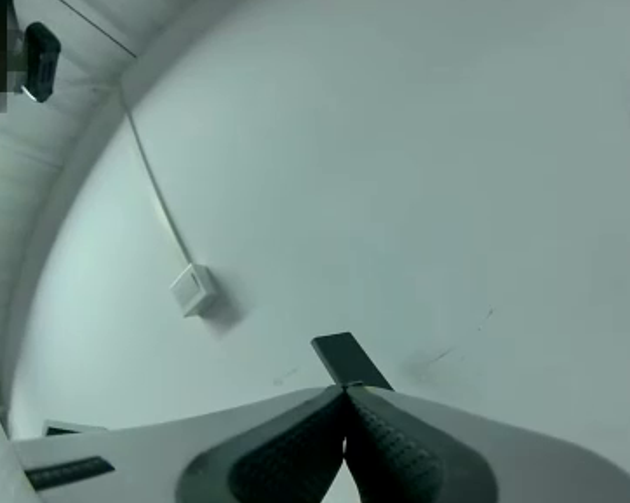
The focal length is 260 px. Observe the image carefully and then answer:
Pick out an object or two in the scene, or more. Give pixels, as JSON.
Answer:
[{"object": "nozzle", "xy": [350, 364]}]

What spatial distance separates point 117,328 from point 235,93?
781 mm

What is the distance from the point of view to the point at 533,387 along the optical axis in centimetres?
32.2

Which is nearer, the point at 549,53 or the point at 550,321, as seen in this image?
the point at 550,321

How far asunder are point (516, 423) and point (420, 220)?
1.316 ft

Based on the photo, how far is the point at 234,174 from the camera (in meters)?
0.605

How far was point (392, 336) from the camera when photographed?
0.428 m

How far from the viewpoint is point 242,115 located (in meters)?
0.629

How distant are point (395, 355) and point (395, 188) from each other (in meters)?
0.301

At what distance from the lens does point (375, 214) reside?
0.469 meters

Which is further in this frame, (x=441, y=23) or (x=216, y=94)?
(x=216, y=94)

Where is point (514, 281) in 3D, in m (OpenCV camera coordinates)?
(0.331, 0.051, 0.364)

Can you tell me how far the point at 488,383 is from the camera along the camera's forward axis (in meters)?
0.354

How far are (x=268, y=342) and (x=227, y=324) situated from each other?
11.0 centimetres

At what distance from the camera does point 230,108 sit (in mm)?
651

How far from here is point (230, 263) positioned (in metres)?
0.571

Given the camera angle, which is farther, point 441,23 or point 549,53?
point 441,23

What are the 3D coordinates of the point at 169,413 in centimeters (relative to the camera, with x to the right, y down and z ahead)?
(-39.7, 42.6, 60.4)
